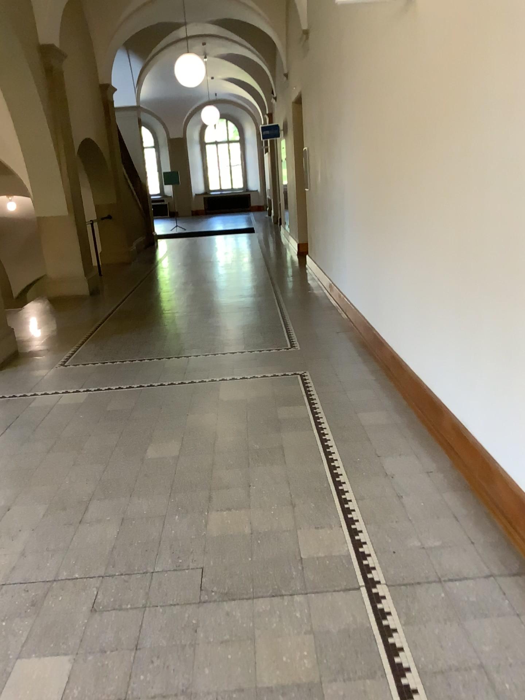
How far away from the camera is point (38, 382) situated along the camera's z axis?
4715 millimetres

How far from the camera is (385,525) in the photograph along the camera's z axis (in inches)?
99.4

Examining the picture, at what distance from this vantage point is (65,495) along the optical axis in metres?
2.96

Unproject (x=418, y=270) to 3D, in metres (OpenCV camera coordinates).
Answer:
(0.92, -0.42, 3.40)

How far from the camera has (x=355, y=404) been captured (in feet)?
12.6

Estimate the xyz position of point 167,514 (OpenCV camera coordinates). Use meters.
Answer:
(-0.44, 0.81, 2.73)

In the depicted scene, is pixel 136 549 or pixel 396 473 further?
pixel 396 473

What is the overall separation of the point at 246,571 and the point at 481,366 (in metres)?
1.37

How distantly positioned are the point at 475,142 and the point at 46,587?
2525 mm

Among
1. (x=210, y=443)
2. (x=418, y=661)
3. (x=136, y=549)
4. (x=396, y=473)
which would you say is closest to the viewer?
(x=418, y=661)

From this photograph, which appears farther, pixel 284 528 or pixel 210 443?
pixel 210 443

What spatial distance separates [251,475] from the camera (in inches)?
119

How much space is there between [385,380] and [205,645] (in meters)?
2.69

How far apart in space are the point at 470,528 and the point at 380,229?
235 cm

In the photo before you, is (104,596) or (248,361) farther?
(248,361)

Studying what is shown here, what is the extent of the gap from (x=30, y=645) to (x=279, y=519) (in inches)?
43.4

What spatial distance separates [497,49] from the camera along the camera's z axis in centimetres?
221

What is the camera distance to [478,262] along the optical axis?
2562mm

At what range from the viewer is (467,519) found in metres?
2.53

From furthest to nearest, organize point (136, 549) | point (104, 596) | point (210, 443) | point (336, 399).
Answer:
point (336, 399), point (210, 443), point (136, 549), point (104, 596)

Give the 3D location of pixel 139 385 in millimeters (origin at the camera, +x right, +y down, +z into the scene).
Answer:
(-935, 332, 4461)

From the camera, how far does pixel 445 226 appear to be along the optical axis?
2.91 metres

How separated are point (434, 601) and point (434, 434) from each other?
127cm
